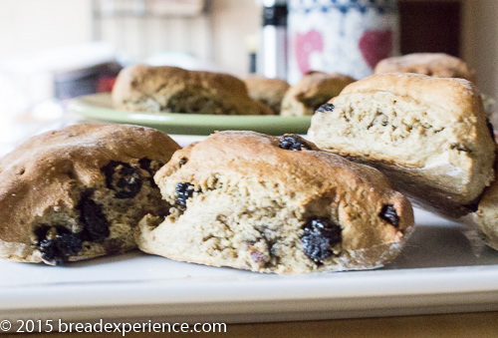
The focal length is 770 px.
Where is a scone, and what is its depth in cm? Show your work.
Pixel: (275, 207)
Edge pixels: (165, 199), (412, 217)
Apparent span = √((412 - 165)² + (217 - 199)²) = 248 px
True span ≈ 9.2 cm
Distance = focal length · true span / apparent span = 770 · 9.2 / 248 = 28.6 cm
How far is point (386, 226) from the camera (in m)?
0.278
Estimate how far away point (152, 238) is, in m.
0.298
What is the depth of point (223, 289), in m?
0.261
